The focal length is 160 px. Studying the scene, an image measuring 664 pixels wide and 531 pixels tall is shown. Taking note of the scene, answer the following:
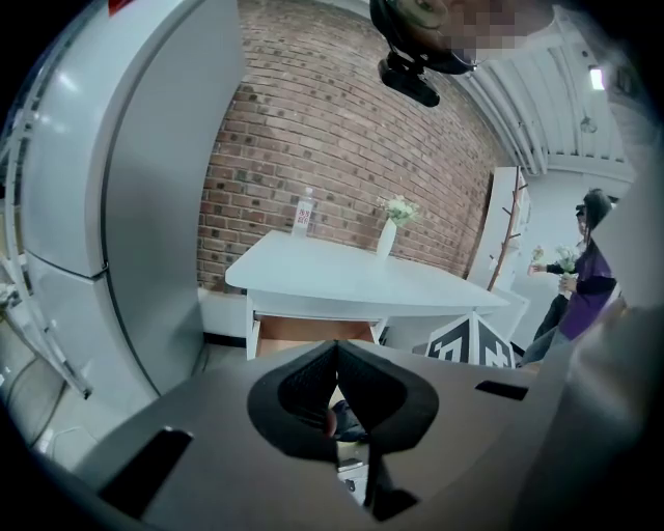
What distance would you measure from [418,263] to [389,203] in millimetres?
503

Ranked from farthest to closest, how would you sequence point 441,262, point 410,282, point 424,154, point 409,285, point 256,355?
point 441,262 > point 424,154 > point 410,282 > point 409,285 > point 256,355

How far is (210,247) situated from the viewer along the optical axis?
2.142ft

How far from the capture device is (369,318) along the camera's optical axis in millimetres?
350

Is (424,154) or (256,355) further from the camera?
(424,154)

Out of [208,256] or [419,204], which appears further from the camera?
[419,204]

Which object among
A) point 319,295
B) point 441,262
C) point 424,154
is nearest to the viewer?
point 319,295

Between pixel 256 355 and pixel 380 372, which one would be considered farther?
pixel 256 355

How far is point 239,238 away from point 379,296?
701 millimetres

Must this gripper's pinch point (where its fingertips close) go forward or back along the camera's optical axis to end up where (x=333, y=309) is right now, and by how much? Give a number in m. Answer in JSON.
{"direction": "forward", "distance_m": 0.197}

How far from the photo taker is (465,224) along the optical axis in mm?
1115

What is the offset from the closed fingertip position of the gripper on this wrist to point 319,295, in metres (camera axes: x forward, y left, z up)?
(0.122, 0.029, 0.007)

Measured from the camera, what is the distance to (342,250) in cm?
67.8

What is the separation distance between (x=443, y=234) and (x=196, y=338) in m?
1.747

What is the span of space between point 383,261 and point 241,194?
2.354ft

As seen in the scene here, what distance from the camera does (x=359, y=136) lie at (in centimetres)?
68.2

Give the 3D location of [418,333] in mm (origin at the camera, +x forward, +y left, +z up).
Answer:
(790, -490, -397)

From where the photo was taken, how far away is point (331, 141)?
2.162ft

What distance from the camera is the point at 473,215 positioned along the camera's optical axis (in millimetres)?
1121

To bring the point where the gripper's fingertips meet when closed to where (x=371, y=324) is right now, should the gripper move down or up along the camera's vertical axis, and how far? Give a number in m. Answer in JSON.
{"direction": "down", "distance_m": 0.097}

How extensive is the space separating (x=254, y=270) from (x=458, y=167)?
4.944ft

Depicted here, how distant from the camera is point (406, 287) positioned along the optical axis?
14.61 inches

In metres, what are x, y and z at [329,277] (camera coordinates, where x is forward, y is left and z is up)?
(0.304, 0.007, -0.026)

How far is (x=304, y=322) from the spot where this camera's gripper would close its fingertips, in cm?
23.5

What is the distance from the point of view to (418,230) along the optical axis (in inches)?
38.41

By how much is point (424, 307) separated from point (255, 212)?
2.527ft

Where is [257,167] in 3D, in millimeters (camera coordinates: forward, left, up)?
(610, 342, 443)
